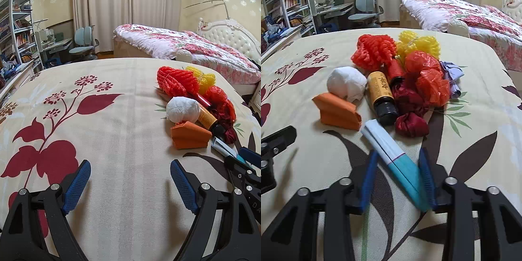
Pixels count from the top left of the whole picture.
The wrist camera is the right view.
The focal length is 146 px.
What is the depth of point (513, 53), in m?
0.555
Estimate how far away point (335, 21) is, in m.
2.065
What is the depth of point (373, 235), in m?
0.082
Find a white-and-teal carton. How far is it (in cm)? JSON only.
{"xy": [396, 160], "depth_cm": 11.4}
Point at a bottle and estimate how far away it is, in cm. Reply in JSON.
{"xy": [380, 92], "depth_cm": 14.5}
